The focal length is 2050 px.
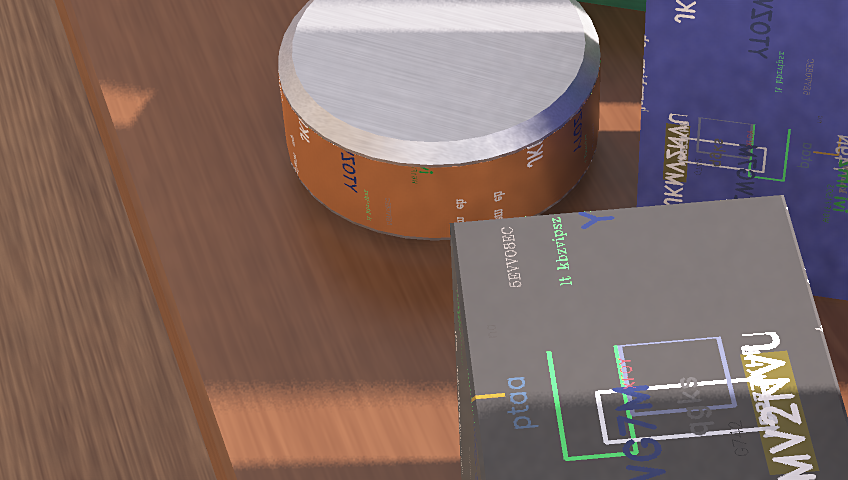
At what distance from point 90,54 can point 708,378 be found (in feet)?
0.880

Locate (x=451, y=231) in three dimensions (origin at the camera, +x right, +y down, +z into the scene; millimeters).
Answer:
(6, -2, 419)

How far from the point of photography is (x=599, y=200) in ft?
1.788

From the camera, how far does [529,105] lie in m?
0.520

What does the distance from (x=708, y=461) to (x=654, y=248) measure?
0.055 meters

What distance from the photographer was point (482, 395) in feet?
1.271

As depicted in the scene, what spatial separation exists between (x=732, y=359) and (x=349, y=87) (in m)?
0.169

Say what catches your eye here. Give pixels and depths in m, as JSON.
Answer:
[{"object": "can", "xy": [439, 108], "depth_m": 0.521}]

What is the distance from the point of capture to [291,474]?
0.485 meters

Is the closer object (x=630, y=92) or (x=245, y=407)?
(x=245, y=407)

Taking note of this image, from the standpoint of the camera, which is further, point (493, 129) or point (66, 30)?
point (66, 30)

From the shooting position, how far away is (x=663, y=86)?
1.573ft

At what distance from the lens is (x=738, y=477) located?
37.2cm

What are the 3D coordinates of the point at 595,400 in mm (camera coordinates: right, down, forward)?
(32, 30, 386)

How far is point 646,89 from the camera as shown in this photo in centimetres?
48.1

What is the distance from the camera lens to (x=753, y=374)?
388mm

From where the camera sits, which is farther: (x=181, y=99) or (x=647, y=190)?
(x=181, y=99)

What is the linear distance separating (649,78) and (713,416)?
120 millimetres
